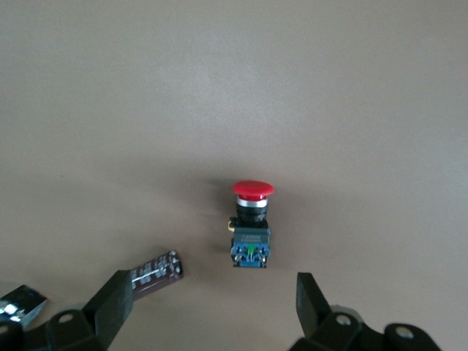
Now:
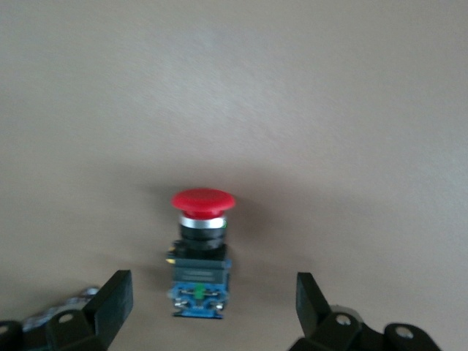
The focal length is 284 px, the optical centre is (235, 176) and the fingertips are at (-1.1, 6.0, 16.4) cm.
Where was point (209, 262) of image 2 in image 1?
[258, 229]
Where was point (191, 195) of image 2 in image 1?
[244, 184]
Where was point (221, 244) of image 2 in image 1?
[265, 218]
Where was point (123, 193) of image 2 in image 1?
[192, 184]
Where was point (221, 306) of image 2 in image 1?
[265, 259]
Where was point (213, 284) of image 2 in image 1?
[260, 244]
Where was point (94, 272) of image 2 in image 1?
[173, 240]
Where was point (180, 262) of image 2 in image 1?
[238, 229]
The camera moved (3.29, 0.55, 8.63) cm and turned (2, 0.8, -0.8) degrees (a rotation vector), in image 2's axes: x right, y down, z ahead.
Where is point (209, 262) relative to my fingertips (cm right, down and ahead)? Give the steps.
Same point in image 1: (258, 229)
Lens distortion: small
With the camera's turn undone = (258, 229) rotated by (-2, -0.8, 0.8) degrees = (253, 240)
Shift in x = 253 - 209 = 44 px
Pixels from centre = 253 - 235 = 18 px
Depth = (focal length * move right - pixels from centre * move ahead) / shift = (284 * 3.29 - 18 * 8.63) / 44 = (934.36 - 155.34) / 44 = 779.02 / 44 = 17.7 cm
Right of the camera = (x - centre x) * depth / focal length = (209 - 235) * 17.7 / 284 = -1.6 cm
Down from the camera = (y - centre y) * depth / focal length = (262 - 176) * 17.7 / 284 = 5.4 cm
Offset = (right, down, depth) - fingertips = (-1.6, 5.4, 17.7) - (-1.1, 6.0, 16.4) = (-0.5, -0.6, 1.3) cm
Would closing now pinch that exact spot? maybe
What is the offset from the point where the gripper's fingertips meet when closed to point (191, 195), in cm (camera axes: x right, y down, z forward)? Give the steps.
Same point in image 1: (244, 184)
Lens distortion: small
With the camera's turn undone = (244, 184) rotated by (-2, -0.8, 0.8) degrees = (240, 194)
Shift in x = 240 - 191 = 49 px
Pixels from centre = 240 - 235 = 5 px
Depth = (focal length * move right - pixels from centre * move ahead) / shift = (284 * 3.29 - 5 * 8.63) / 49 = (934.36 - 43.15) / 49 = 891.21 / 49 = 18.2 cm
Right of the camera = (x - centre x) * depth / focal length = (191 - 235) * 18.2 / 284 = -2.8 cm
Down from the camera = (y - centre y) * depth / focal length = (195 - 176) * 18.2 / 284 = 1.2 cm
Offset = (right, down, depth) - fingertips = (-2.8, 1.2, 18.2) - (-1.1, 6.0, 16.4) = (-1.7, -4.8, 1.8) cm
Would closing now pinch that exact spot? no
